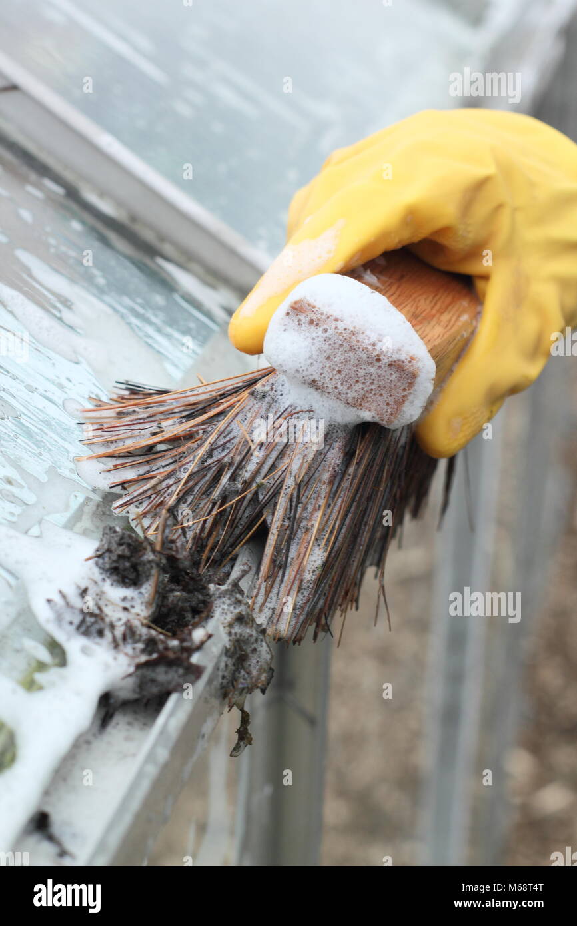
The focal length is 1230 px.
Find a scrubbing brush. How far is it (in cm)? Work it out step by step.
Location: (300, 439)
Edges: (189, 547), (464, 278)
Span in the image = √((464 - 189)² + (547 - 278)²) = 385 px
Actual span ≈ 12.6 cm
Depth = focal length · actual span / span in the image = 1230 · 12.6 / 385 = 40.3 cm
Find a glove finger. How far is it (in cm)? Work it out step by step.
Location: (494, 358)
Edges: (436, 456), (541, 280)
Span in the image = √((541 - 436)² + (456 - 280)²) = 205 px
Actual span ≈ 7.5 cm
Depth = focal length · actual span / span in the image = 1230 · 7.5 / 205 = 45.0 cm
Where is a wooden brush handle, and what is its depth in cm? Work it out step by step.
Location: (427, 303)
Edges: (381, 256), (466, 346)
Span in the image = √((466 - 381)² + (346 - 256)²) = 124 px
Actual span ≈ 4.4 cm
Depth = focal length · actual span / span in the image = 1230 · 4.4 / 124 = 43.6 cm
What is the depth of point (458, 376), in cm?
44.6
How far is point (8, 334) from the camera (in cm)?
42.6
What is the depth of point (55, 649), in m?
0.357
